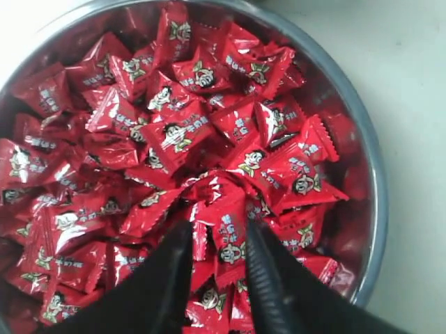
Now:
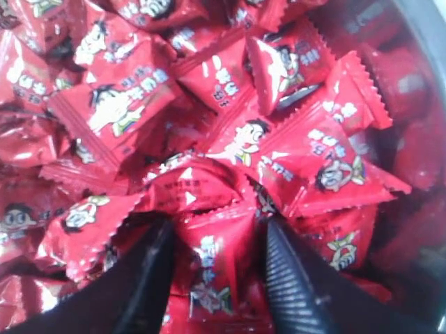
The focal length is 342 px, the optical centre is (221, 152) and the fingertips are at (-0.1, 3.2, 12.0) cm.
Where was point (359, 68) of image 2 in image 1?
[320, 124]
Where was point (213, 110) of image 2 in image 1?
[231, 143]
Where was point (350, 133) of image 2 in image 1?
[315, 163]
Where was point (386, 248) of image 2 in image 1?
[336, 239]
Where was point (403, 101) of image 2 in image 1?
[345, 146]
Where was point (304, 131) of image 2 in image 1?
[286, 158]
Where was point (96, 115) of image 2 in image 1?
[165, 140]
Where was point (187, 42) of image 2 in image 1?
[218, 102]
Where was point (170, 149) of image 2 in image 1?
[202, 166]
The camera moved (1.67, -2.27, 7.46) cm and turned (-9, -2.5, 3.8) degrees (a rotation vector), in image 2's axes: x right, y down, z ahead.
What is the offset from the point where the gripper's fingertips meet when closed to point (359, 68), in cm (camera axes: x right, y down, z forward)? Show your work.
In image 1: (320, 124)
Lens distortion: small
Corrected for the turn = (320, 124) rotated by (9, 2.5, -3.8) degrees = (335, 61)
Shift in x = 335 - 359 = -24 px
Pixels from centre = 335 - 221 = 114 px
Depth = (focal length * move right - pixels from centre * move ahead) / shift = (342 * 1.67 - 114 * 7.46) / (-24) = (571.14 - 850.44) / (-24) = -279.3 / (-24) = 11.6 cm
Right of the camera = (x - centre x) * depth / focal length = (359 - 221) * 11.6 / 342 = 4.7 cm
Down from the camera = (y - centre y) * depth / focal length = (68 - 152) * 11.6 / 342 = -2.8 cm
Offset = (right, down, depth) - fingertips = (4.7, -2.8, 11.6) - (-0.1, 3.2, 12.0) = (4.8, -6.0, -0.4) cm
Between the fingers? no
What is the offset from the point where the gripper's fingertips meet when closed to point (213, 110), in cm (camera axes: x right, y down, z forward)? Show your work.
In image 1: (231, 143)
Lens distortion: small
Corrected for the turn = (231, 143) rotated by (9, 2.5, -3.8) degrees = (244, 87)
Shift in x = 244 - 213 = 31 px
Pixels from centre = 244 - 221 = 23 px
Depth = (focal length * move right - pixels from centre * move ahead) / shift = (342 * 1.67 - 23 * 7.46) / 31 = (571.14 - 171.58) / 31 = 399.56 / 31 = 12.9 cm
Right of the camera = (x - centre x) * depth / focal length = (213 - 221) * 12.9 / 342 = -0.3 cm
Down from the camera = (y - centre y) * depth / focal length = (110 - 152) * 12.9 / 342 = -1.6 cm
Offset = (right, down, depth) - fingertips = (-0.3, -1.6, 12.9) - (-0.1, 3.2, 12.0) = (-0.2, -4.8, 0.9) cm
Between the fingers? no
